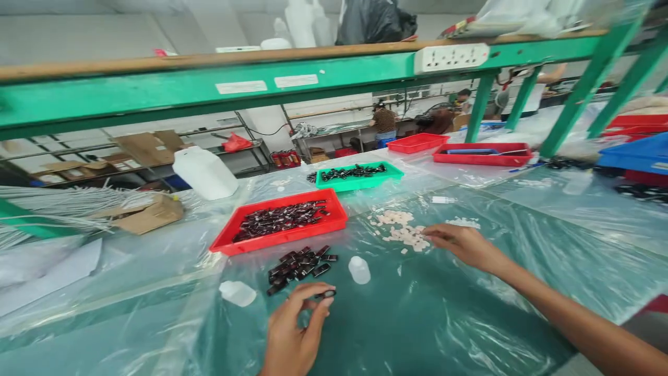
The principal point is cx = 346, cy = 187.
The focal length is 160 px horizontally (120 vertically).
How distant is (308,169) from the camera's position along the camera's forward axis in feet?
3.43

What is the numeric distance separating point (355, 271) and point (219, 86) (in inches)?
19.11

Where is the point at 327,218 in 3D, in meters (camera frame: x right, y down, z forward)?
(-0.065, 0.139, 0.547)

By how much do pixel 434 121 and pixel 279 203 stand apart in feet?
5.23

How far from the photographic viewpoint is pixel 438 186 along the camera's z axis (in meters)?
0.64

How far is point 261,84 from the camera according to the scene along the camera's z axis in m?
0.28

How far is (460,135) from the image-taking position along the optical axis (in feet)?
3.73

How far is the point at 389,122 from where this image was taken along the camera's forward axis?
257.6 centimetres

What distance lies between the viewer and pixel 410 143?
3.726 ft

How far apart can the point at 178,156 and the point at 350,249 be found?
826 millimetres

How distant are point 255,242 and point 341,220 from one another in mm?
253

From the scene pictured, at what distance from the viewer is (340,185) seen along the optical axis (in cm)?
71.2

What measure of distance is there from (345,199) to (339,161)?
21.53 inches

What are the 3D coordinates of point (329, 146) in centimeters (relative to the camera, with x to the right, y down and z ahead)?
(-41.3, -124.6, 383.9)

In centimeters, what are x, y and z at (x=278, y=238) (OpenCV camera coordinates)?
(-19.4, 19.7, 46.6)

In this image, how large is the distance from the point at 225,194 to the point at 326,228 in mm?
655

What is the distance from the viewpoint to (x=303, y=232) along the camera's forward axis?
474 millimetres

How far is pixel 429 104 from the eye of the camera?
10.291 feet
